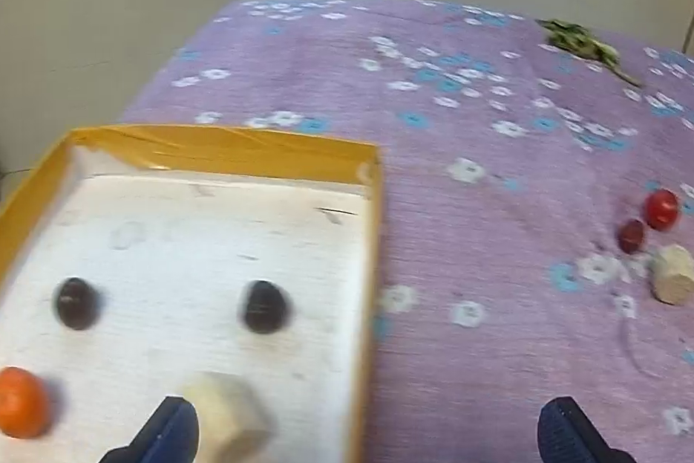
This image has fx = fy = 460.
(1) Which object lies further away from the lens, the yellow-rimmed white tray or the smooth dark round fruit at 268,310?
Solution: The yellow-rimmed white tray.
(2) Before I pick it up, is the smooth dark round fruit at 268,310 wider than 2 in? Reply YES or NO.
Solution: NO.
